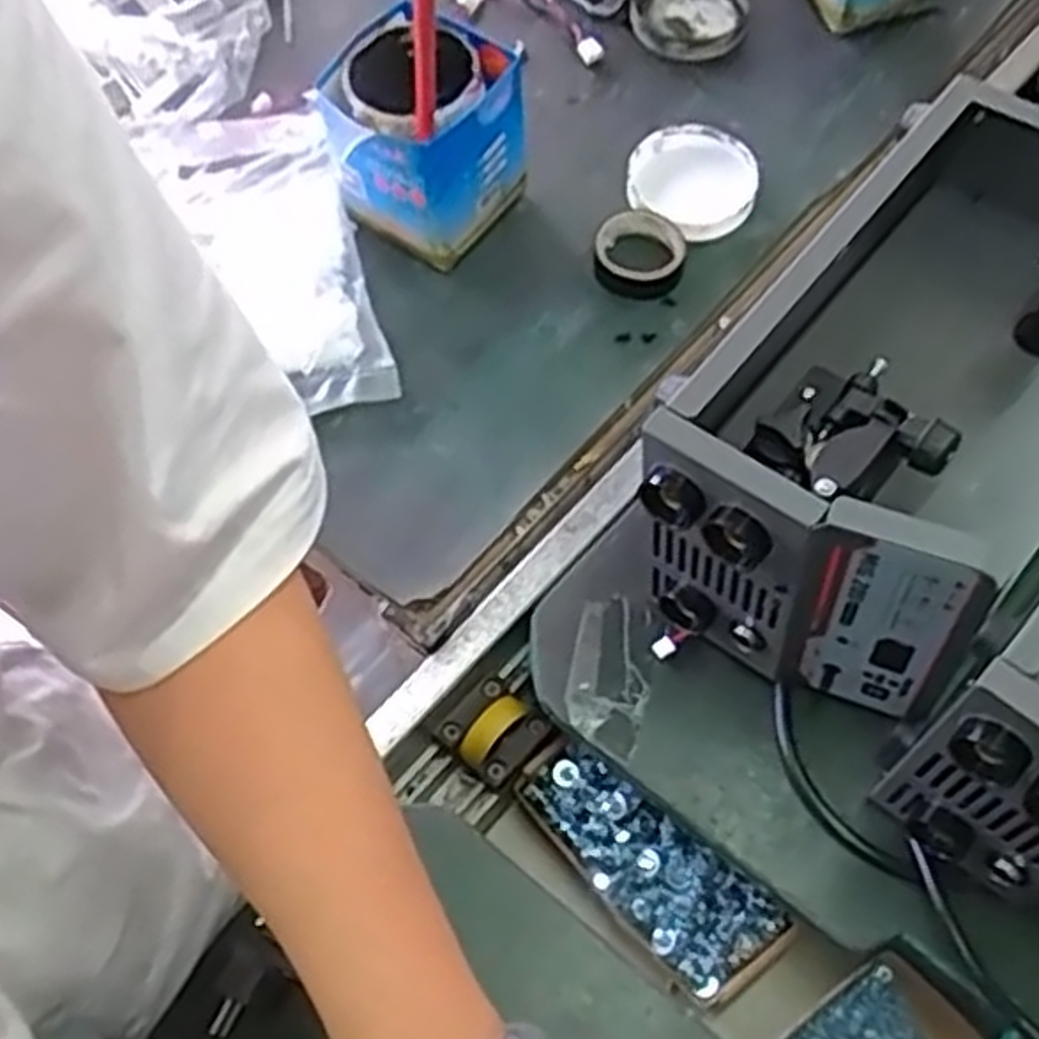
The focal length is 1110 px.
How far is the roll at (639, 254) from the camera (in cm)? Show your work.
Edges: (592, 254), (687, 254)
Real size ≈ 6.2 cm
Size in the image = 687 − 592 = 95 px
Distance from the camera = focal length × real size / size in the image = 1110 × 6.2 / 95 = 72.4 cm
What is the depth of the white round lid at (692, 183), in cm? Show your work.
Edges: (624, 183), (760, 183)
Real size ≈ 9.2 cm
Size in the image = 760 − 624 = 136 px
Distance from the camera = focal length × real size / size in the image = 1110 × 9.2 / 136 = 75.1 cm
